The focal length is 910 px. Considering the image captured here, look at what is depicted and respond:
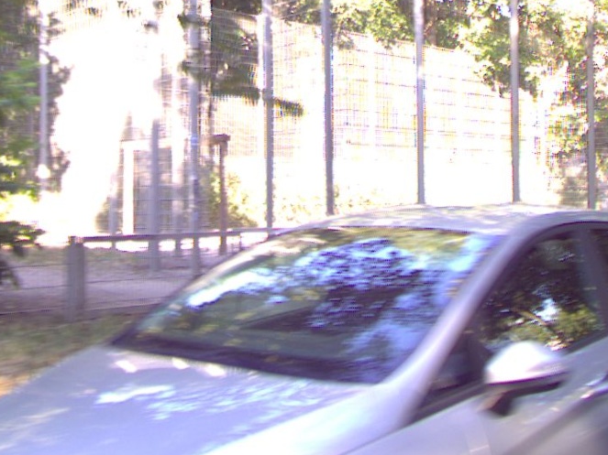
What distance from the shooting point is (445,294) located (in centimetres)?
503

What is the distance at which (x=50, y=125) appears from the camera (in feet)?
72.1

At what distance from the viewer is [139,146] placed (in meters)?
13.3

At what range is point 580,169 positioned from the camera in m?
16.6

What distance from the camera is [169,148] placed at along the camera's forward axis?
42.1ft

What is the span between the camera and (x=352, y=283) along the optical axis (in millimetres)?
4432
